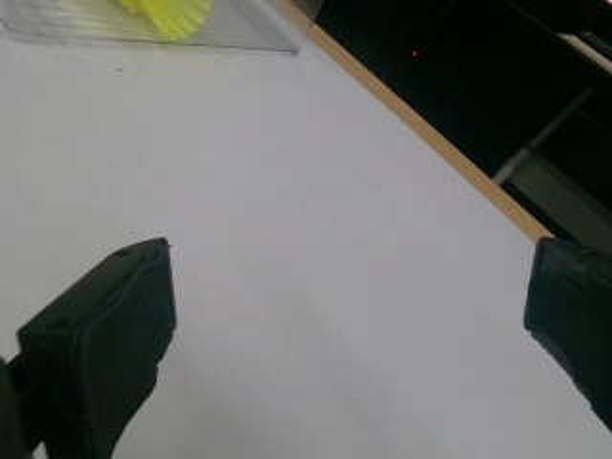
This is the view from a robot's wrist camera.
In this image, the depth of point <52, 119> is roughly 9 in.
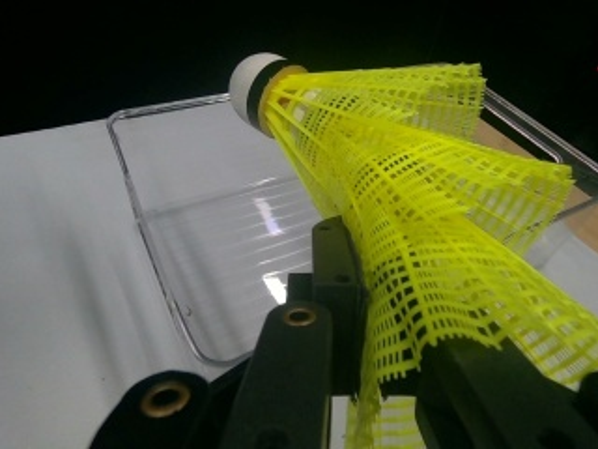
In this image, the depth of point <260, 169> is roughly 13 in.
